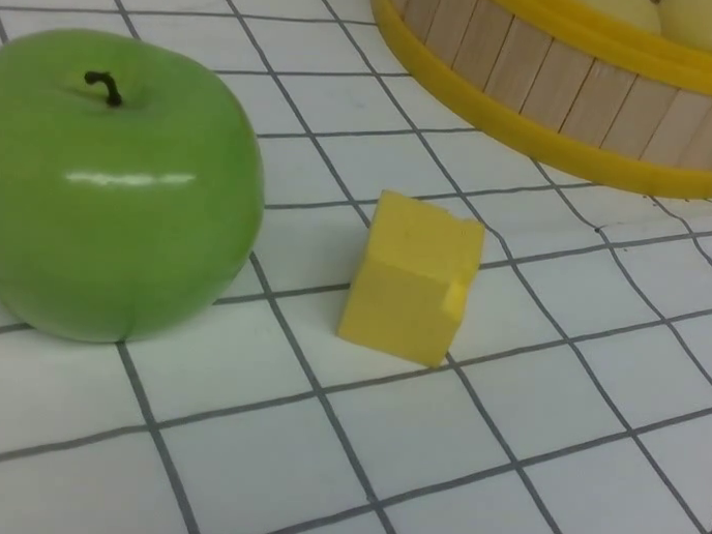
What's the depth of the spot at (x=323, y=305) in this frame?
29 centimetres
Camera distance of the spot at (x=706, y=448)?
29 centimetres
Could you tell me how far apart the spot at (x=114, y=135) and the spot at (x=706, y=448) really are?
20 centimetres
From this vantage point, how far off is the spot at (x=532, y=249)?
34 centimetres
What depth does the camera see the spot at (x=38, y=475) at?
23 centimetres
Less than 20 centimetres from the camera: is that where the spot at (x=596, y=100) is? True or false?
False
